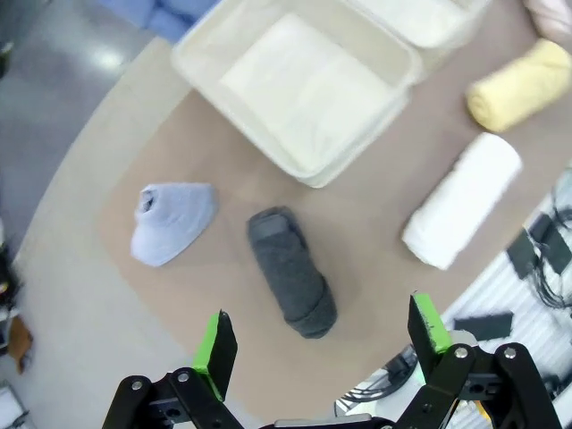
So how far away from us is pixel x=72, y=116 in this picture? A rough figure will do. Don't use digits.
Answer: one hundred sixty-nine centimetres
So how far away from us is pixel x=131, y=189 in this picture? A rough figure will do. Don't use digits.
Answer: fifty-nine centimetres
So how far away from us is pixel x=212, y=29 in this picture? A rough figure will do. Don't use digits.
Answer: forty-two centimetres
